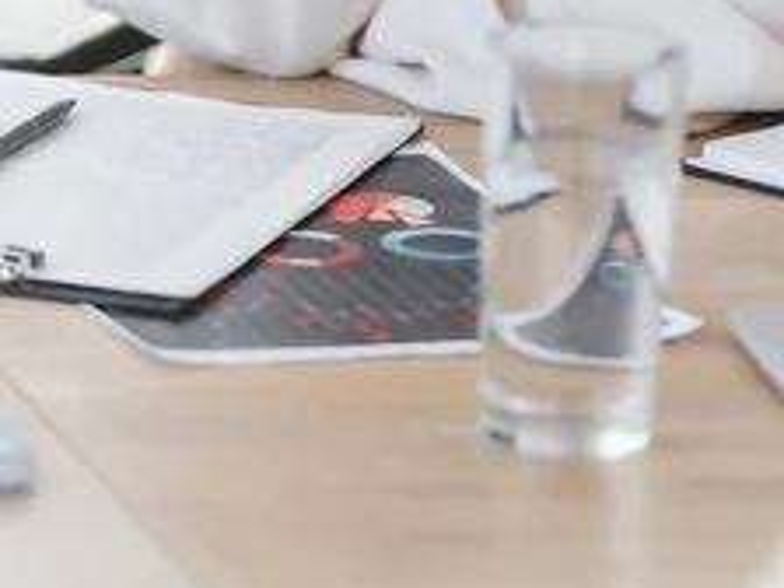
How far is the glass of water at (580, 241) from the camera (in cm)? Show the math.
Endpoints: (589, 26), (566, 458)
Physical size ≈ 14.8 cm
Size in pixels = sqrt((589 - 566)^2 + (458 - 26)^2) = 433 px
Focal length ≈ 5880 px
Depth = focal length * physical size / size in pixels = 5880 * 14.8 / 433 = 201.0 cm
